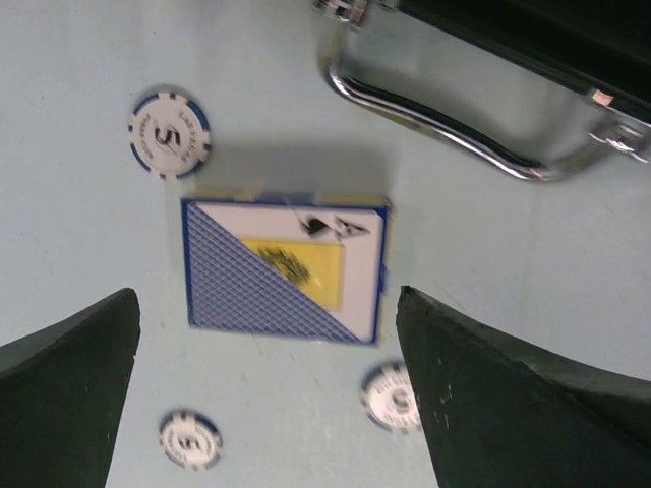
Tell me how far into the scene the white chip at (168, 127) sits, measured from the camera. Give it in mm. 202
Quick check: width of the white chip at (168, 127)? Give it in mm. 39
